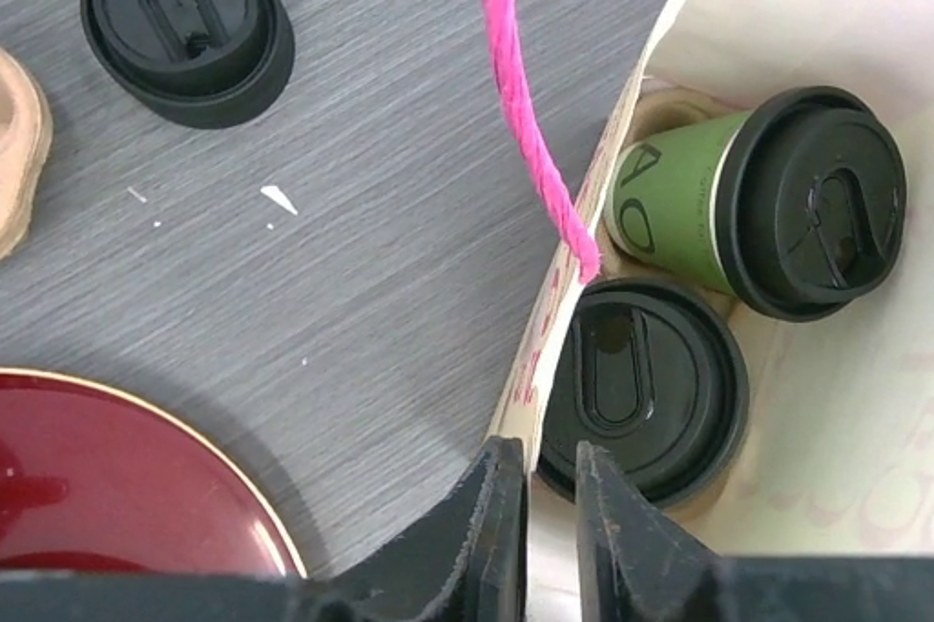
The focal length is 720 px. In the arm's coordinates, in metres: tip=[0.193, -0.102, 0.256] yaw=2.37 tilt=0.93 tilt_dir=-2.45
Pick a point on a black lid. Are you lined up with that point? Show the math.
Black lid: at (186, 22)
Going straight down, the gripper lands at: (491, 415)
Gap right in the picture ≈ -0.145 m
Gap up in the picture ≈ 0.184 m
Picture right, in the arm's axes = (cos(yaw), sin(yaw)) = (cos(2.37), sin(2.37)) = (-0.717, 0.697)
Picture up, in the arm's axes = (-sin(yaw), cos(yaw)) = (-0.697, -0.717)
Move = gap right × picture right + gap up × picture up = -0.145 × (-0.717, 0.697) + 0.184 × (-0.697, -0.717) = (-0.024, -0.233) m
Target = tip + move = (0.193, -0.102) + (-0.024, -0.233) = (0.169, -0.335) m
Length of the move = √((-0.024)² + (-0.233)²) = 0.234 m
Lined up (within 0.02 m)? 0.234 ≥ 0.02, so no
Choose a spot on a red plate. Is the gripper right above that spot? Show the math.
Red plate: at (97, 482)
Going straight down, the gripper lands at: (491, 415)
Gap right in the picture ≈ -0.196 m
Gap up in the picture ≈ -0.032 m
Picture right, in the arm's axes = (cos(yaw), sin(yaw)) = (cos(2.37), sin(2.37)) = (-0.717, 0.697)
Picture up, in the arm's axes = (-sin(yaw), cos(yaw)) = (-0.697, -0.717)
Move = gap right × picture right + gap up × picture up = -0.196 × (-0.717, 0.697) + (-0.032) × (-0.697, -0.717) = (0.163, -0.114) m
Target = tip + move = (0.193, -0.102) + (0.163, -0.114) = (0.356, -0.216) m
Length of the move = √(0.163² + (-0.114)²) = 0.199 m
Lined up (within 0.02 m)? 0.199 ≥ 0.02, so no
